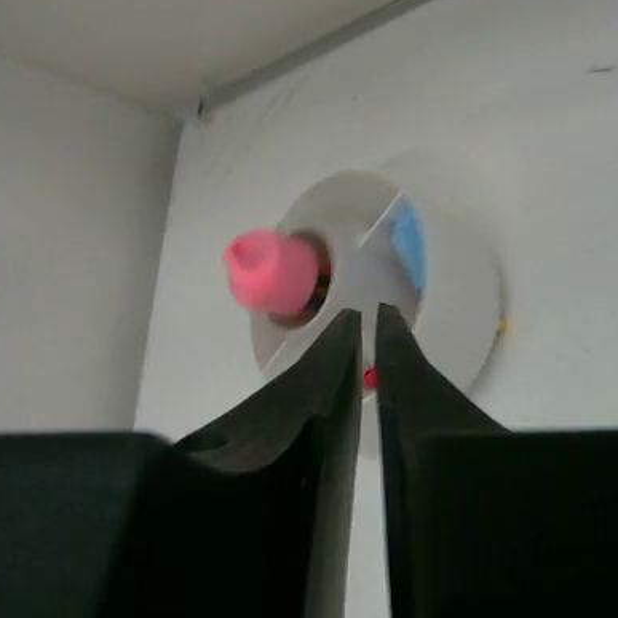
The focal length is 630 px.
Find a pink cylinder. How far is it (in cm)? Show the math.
Position in the image: (270, 265)
Edge pixels: (225, 263), (316, 279)
Span in the image = √((316 − 225)² + (279 − 263)²) = 92 px
Physical span ≈ 4.7 cm
Distance from the camera = focal length × physical span / span in the image = 630 × 4.7 / 92 = 32.2 cm
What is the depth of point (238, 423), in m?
0.081
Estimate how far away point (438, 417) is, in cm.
8.2
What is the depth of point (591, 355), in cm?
35.2
